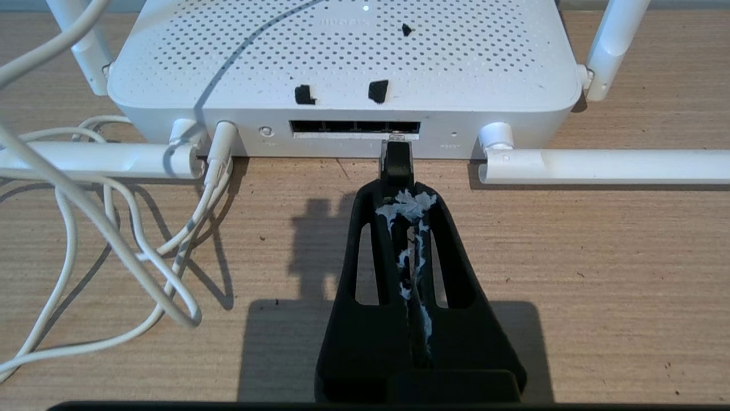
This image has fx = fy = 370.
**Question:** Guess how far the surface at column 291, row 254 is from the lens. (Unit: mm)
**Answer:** 154

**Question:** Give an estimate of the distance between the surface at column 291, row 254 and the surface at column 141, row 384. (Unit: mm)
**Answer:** 70

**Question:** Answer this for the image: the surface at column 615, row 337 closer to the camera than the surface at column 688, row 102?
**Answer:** yes

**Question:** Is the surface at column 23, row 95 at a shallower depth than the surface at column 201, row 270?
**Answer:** no

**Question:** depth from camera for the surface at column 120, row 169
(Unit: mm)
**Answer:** 145

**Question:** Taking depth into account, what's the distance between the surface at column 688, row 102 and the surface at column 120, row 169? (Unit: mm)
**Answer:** 267

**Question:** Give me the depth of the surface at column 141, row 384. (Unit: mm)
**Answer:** 133

